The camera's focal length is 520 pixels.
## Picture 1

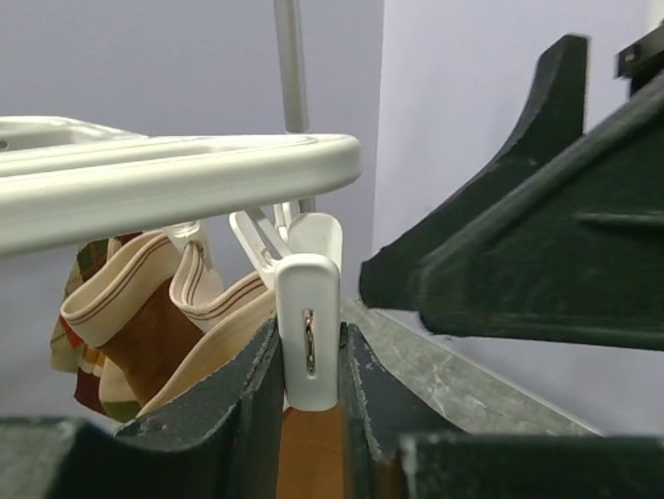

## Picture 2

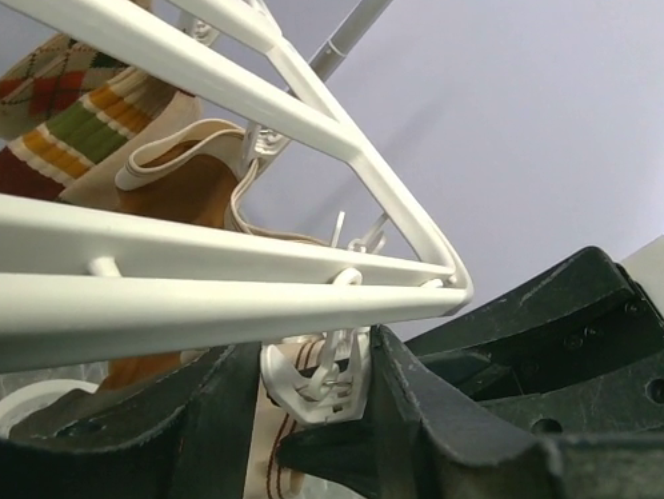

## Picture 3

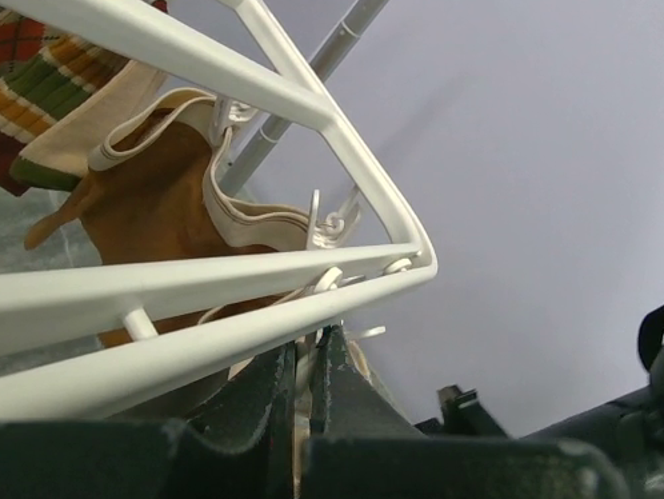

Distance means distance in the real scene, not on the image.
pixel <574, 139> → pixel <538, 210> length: 103 mm
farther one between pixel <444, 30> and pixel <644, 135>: Pixel <444, 30>
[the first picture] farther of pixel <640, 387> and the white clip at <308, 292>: Pixel <640, 387>
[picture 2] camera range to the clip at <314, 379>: 153 mm
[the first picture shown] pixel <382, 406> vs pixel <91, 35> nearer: Pixel <382, 406>
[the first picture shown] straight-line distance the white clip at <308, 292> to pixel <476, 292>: 40 mm
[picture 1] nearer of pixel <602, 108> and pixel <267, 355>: Pixel <267, 355>
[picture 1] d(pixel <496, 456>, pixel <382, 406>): 56 mm
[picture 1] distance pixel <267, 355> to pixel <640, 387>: 674 mm
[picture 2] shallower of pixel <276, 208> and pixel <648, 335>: Pixel <648, 335>
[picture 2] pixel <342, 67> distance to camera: 849 mm
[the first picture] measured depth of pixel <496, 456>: 33 mm
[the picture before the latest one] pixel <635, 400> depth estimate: 144 mm
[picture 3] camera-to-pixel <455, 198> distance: 788 mm
